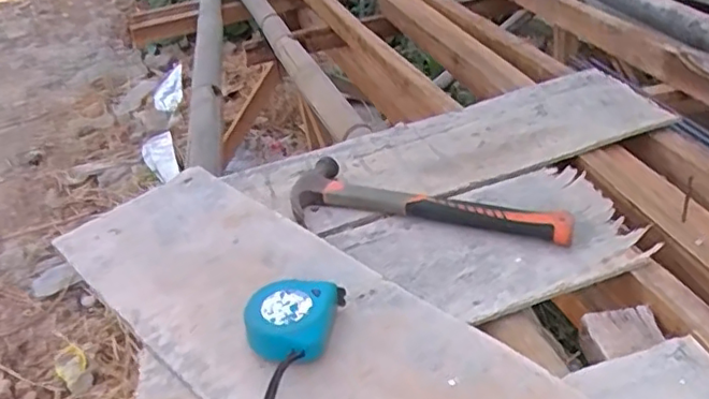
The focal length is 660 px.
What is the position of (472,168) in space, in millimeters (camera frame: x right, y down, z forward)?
(151, -39, 845)

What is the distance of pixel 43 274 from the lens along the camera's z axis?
2557mm

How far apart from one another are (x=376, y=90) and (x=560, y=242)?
0.899 m

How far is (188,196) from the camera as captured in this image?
86.5 cm

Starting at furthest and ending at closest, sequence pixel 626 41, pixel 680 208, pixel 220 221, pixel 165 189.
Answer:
1. pixel 626 41
2. pixel 165 189
3. pixel 220 221
4. pixel 680 208

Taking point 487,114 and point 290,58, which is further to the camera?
point 290,58

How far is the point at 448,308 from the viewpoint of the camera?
0.630 m

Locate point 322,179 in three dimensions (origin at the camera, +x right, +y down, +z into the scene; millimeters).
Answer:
(-40, -25, 823)

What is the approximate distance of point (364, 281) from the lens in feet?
2.196

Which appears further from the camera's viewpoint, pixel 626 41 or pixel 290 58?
pixel 290 58

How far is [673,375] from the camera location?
540 millimetres

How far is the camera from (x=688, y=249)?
26.01 inches

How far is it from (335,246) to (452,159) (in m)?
0.229

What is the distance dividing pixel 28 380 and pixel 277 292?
180.6cm

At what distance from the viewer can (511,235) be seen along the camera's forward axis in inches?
27.56

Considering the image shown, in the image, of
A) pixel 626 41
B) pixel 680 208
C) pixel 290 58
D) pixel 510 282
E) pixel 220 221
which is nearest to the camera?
pixel 510 282

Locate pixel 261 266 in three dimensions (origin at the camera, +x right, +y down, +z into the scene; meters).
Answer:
(-0.101, 0.073, 0.715)

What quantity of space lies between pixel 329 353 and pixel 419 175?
342 mm

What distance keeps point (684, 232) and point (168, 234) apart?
571 mm

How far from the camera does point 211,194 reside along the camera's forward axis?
878mm

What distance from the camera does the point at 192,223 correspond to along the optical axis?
0.798 m

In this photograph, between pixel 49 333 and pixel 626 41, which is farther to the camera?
pixel 49 333

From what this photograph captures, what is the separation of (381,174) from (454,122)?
159 millimetres
